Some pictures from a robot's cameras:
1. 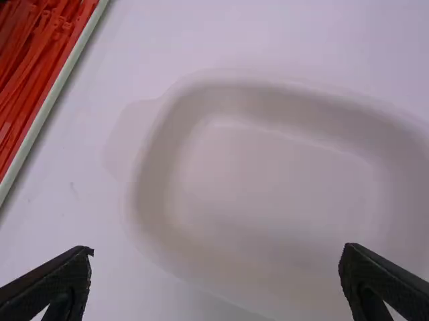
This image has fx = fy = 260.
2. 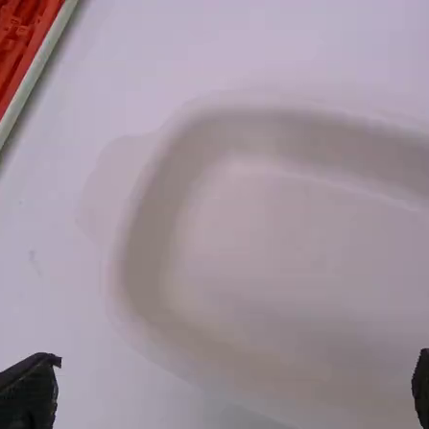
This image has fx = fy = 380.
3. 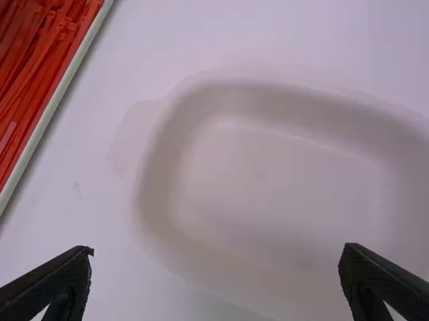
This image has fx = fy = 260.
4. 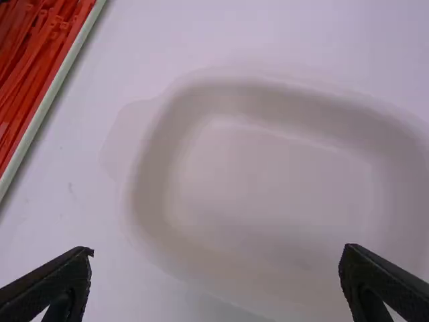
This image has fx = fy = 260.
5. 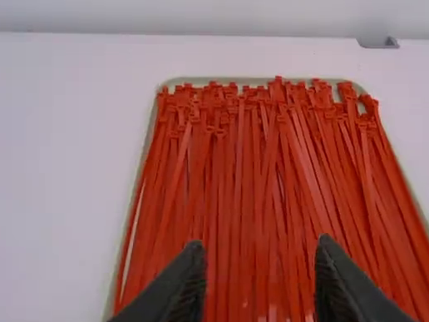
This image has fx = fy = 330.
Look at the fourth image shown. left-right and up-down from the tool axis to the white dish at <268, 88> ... Right 4 centimetres; up 4 centimetres.
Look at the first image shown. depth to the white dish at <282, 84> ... 19 centimetres.
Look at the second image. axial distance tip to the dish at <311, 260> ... 11 centimetres.
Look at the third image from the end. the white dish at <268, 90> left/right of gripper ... Right.
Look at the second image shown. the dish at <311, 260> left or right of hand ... Right.
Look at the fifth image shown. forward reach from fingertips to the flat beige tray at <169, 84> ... 32 centimetres.
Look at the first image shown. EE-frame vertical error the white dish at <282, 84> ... Up 4 centimetres.
